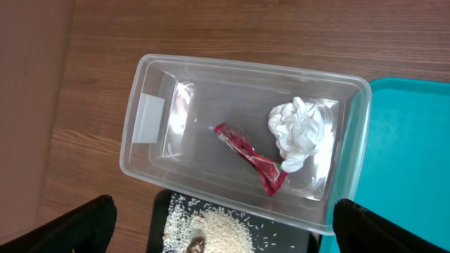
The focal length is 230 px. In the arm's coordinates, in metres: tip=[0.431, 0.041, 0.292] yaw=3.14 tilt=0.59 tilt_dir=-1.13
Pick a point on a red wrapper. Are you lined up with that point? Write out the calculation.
Red wrapper: at (272, 175)
Going straight down, the gripper lands at: (272, 161)
Error right in the image ≈ -0.001 m
Error up in the image ≈ -0.021 m
Image right, in the arm's axes = (cos(yaw), sin(yaw)) = (cos(3.14), sin(3.14)) = (-1.000, 0.002)
Image up, in the arm's axes = (-sin(yaw), cos(yaw)) = (-0.002, -1.000)
Move = error right * image right + error up * image up = -0.001 * (-1.000, 0.002) + (-0.021) * (-0.002, -1.000) = (0.001, 0.021) m
Target = tip + move = (0.431, 0.041) + (0.001, 0.021) = (0.432, 0.062) m
Length of the move = sqrt(0.001^2 + 0.021^2) = 0.021 m
Lined up (within 0.02 m)? 0.021 >= 0.02, so no
